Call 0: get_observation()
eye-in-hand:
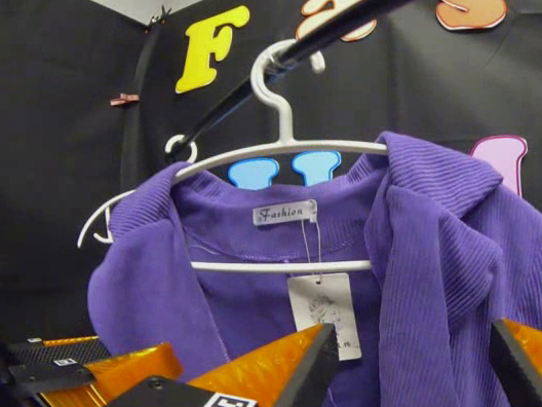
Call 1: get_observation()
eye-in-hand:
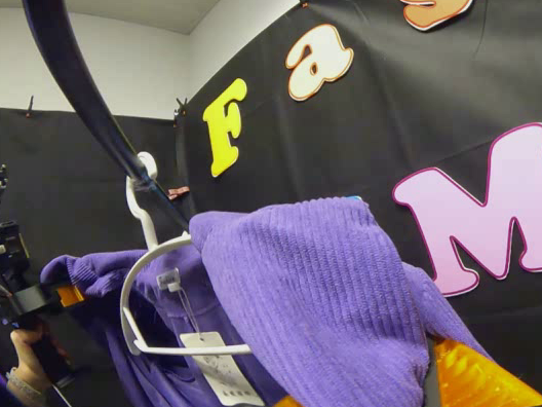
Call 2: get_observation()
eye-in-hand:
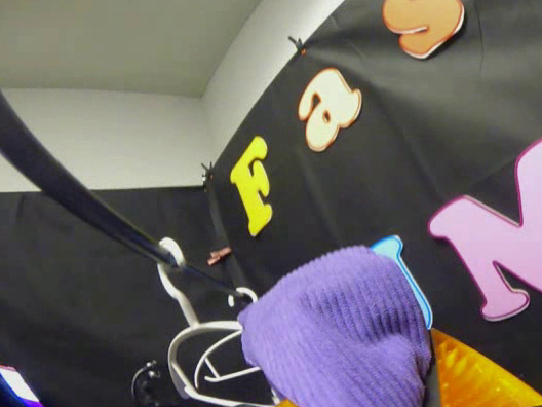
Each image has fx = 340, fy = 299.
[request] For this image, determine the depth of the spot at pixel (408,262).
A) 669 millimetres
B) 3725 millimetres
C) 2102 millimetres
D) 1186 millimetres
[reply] A) 669 millimetres
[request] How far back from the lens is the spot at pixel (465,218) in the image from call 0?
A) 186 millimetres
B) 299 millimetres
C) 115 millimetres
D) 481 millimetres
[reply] A) 186 millimetres
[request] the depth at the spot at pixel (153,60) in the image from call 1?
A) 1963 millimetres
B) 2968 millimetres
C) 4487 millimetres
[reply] A) 1963 millimetres
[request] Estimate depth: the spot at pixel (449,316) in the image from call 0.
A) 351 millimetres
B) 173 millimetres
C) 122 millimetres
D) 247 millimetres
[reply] B) 173 millimetres
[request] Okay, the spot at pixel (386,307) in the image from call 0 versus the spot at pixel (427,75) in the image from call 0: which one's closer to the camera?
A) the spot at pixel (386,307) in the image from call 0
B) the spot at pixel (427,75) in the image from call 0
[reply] A) the spot at pixel (386,307) in the image from call 0
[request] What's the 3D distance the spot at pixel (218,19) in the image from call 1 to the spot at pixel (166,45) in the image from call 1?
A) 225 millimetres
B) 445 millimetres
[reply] B) 445 millimetres
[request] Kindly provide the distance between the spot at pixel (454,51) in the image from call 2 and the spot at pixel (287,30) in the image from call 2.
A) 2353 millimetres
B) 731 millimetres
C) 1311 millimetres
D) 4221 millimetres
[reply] C) 1311 millimetres
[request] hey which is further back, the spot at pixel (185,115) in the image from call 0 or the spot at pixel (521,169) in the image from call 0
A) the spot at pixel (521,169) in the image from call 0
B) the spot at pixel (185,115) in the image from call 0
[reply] B) the spot at pixel (185,115) in the image from call 0
